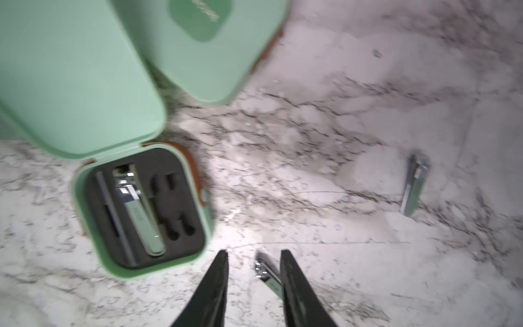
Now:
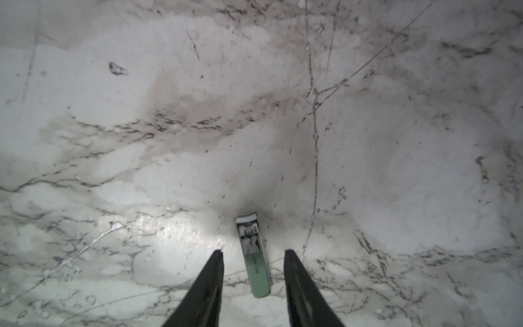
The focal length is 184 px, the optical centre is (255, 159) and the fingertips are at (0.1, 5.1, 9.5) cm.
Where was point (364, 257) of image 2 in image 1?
[476, 208]
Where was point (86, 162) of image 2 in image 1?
[339, 100]
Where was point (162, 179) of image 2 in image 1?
[375, 121]
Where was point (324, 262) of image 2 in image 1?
[450, 204]
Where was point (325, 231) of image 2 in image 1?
[457, 182]
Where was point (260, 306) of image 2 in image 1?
[400, 223]
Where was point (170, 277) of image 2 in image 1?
[355, 185]
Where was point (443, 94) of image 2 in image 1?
out of view
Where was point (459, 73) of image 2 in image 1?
out of view
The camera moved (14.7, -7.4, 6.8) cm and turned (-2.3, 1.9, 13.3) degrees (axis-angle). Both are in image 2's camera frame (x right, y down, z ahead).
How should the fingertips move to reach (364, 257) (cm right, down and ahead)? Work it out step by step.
Match in image 1: (476, 208)
Lens distortion: small
Without the rotation = (476, 208) rotated by (2.3, -1.9, -13.3) degrees = (465, 149)
Shift in y = 149 - 257 = -108 px
Pixels from centre = 149 - 159 = -10 px
Depth = (focal length · move down - pixels from centre · move ahead) / shift = (184 · (-7.4) - (-10) · 6.8) / (-108) = (-1361.6 - (-68)) / (-108) = -1293.6 / (-108) = 12.0 cm
Right of the camera ≈ 7.2 cm
Down from the camera ≈ 6.1 cm
From the fingertips = (right, down, depth) - fingertips = (7.2, 6.1, 12.0) - (0.1, 5.1, 9.5) = (7.1, 1.0, 2.5) cm
Between the fingers? no
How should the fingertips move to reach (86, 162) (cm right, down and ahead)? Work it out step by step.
Match in image 1: (339, 100)
Lens distortion: small
Without the rotation = (339, 100) rotated by (2.3, -1.9, -13.3) degrees = (316, 75)
Shift in x = 316 - 86 = 230 px
Pixels from centre = 316 - 255 = 61 px
Depth = (focal length · move right - pixels from centre · move ahead) / shift = (184 · 14.7 - 61 · 6.8) / 230 = (2704.8 - 414.8) / 230 = 2290 / 230 = 10.0 cm
Right of the camera = (x - centre x) · depth / focal length = (86 - 255) · 10.0 / 184 = -9.2 cm
Down from the camera = (y - centre y) · depth / focal length = (162 - 159) · 10.0 / 184 = 0.2 cm
From the fingertips = (right, down, depth) - fingertips = (-9.2, 0.2, 10.0) - (0.1, 5.1, 9.5) = (-9.3, -4.9, 0.5) cm
Between the fingers? no
